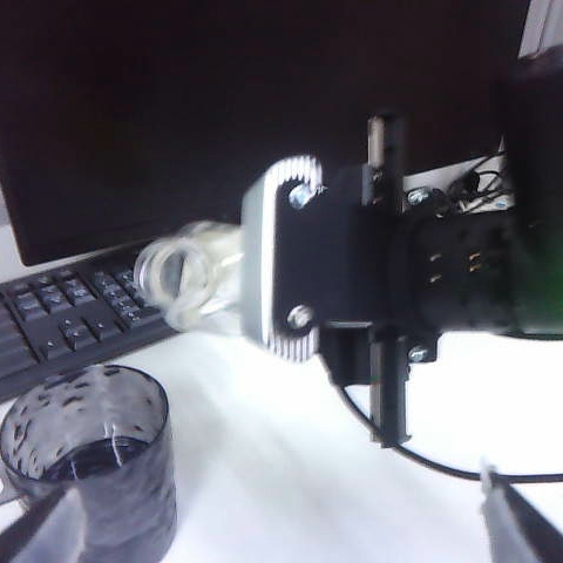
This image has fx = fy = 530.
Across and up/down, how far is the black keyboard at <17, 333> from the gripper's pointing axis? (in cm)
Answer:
Go 23.6 centimetres to the left and 15.6 centimetres down.
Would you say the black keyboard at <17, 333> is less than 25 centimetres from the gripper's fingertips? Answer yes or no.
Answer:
No
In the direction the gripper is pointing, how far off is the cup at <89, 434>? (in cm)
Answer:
About 16.3 centimetres.
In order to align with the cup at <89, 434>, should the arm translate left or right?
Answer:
I'm going with left.
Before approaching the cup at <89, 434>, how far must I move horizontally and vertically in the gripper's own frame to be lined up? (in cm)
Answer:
The alignment correction needed for the cup at <89, 434> in the tool frame is 13.2 centimetres to the left and 14.9 centimetres down.
